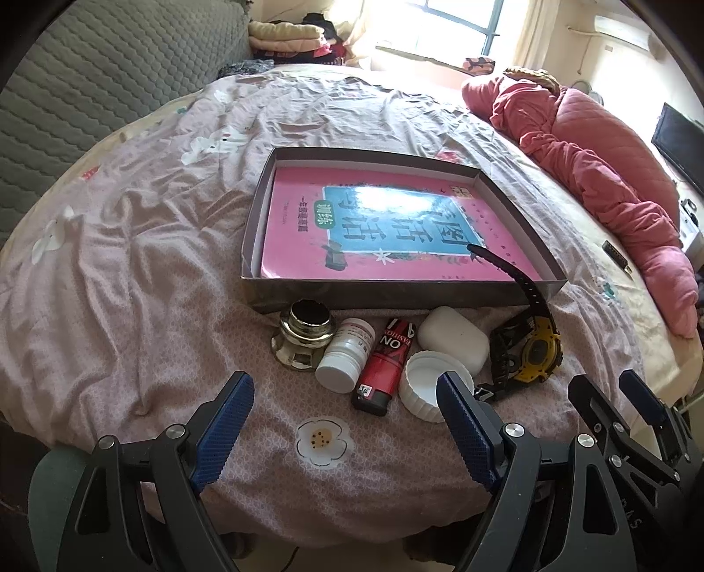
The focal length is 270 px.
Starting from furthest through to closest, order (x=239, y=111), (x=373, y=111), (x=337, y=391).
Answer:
(x=373, y=111) → (x=239, y=111) → (x=337, y=391)

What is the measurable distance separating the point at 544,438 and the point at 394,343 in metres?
0.150

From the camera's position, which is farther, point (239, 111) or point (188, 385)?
point (239, 111)

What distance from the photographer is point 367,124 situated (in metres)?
0.465

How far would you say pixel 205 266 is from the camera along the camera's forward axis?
200 mm

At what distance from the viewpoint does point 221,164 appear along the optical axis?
307mm

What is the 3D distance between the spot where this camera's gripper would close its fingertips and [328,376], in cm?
3.1

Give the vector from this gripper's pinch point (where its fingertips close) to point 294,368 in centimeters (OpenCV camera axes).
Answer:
(-3.4, 0.7, 3.7)

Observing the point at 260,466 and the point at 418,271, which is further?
the point at 418,271

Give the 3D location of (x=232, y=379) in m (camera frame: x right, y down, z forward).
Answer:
(-0.047, 0.031, 0.101)

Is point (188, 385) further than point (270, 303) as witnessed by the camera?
No

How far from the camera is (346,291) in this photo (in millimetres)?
181

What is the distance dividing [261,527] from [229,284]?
0.585 ft

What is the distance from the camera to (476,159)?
43.3cm

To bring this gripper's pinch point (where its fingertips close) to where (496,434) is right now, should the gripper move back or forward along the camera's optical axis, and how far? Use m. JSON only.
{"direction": "back", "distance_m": 0.063}

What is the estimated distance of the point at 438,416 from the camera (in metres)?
0.149

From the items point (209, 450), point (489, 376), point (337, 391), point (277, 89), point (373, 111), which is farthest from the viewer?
point (277, 89)

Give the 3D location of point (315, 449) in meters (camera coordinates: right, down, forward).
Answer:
(-0.019, 0.087, 0.144)

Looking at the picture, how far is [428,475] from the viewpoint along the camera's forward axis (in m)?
0.142

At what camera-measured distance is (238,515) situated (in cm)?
11.6

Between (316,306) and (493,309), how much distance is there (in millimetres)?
158

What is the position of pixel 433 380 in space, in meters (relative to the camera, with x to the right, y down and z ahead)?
(0.058, 0.053, 0.174)

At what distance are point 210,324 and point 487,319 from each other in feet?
0.722

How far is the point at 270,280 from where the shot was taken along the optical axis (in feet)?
0.545

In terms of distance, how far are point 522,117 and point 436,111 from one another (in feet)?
1.155

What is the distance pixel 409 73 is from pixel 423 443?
2.989 metres

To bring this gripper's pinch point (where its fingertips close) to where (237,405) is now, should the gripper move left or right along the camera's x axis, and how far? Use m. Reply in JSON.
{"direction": "left", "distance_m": 0.042}
